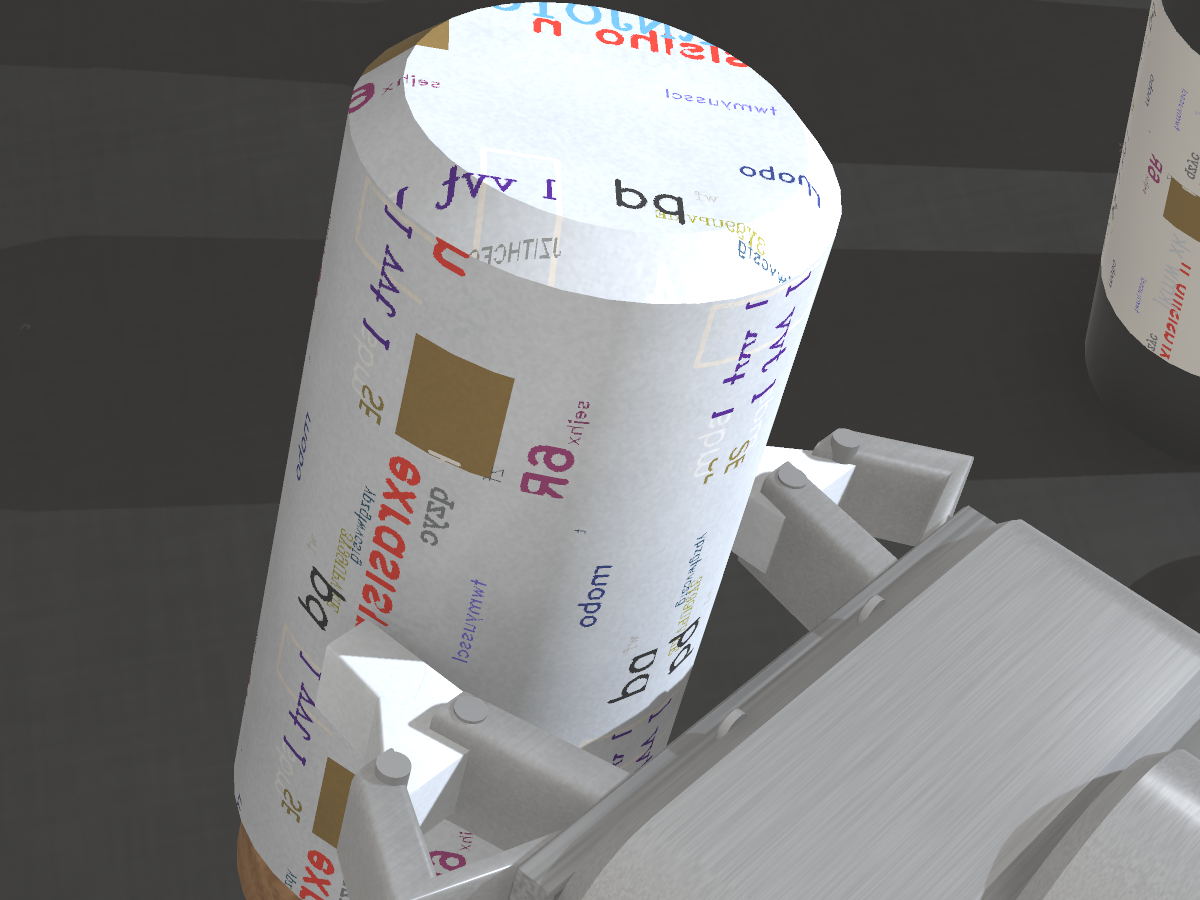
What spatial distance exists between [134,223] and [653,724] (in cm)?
51.7

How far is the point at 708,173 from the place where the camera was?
1.014ft

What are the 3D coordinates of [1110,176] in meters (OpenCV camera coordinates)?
(0.172, -0.092, 0.834)

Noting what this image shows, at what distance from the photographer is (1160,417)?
752 mm

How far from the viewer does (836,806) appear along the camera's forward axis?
12.14 inches

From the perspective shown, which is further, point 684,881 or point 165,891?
point 165,891

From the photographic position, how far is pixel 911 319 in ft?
2.62

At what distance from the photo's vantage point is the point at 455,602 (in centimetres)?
32.7

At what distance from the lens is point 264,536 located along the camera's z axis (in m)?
0.75

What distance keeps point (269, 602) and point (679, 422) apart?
3.14 inches

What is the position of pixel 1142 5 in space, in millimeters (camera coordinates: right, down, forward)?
(194, -159, 884)

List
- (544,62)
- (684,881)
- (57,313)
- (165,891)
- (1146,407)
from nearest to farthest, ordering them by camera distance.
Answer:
1. (684,881)
2. (544,62)
3. (165,891)
4. (1146,407)
5. (57,313)

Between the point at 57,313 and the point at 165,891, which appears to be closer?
the point at 165,891

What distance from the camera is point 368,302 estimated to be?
1.020 ft

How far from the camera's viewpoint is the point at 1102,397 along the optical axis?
774 millimetres

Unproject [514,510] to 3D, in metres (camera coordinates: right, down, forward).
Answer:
(-0.011, 0.008, 0.315)

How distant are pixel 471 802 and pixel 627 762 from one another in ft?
0.13

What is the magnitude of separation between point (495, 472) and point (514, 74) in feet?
0.17

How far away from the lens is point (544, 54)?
0.32 meters

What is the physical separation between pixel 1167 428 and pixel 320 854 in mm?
449

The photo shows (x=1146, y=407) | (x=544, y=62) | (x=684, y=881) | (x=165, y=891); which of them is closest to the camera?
(x=684, y=881)

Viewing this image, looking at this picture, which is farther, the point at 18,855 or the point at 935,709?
the point at 18,855

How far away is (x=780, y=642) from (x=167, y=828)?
0.18 m
